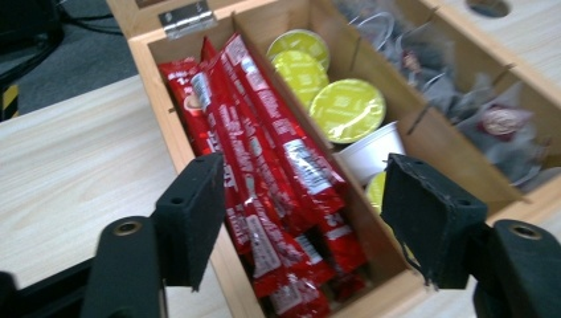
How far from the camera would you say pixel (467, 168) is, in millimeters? Around 165 mm.
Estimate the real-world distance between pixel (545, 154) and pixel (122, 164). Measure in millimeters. Around 309 mm.
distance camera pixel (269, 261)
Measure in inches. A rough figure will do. Around 5 in.
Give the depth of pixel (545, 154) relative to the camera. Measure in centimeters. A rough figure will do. Around 18 cm.
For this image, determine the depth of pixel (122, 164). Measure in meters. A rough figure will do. Around 0.24 m.
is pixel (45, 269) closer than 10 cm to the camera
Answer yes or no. No.
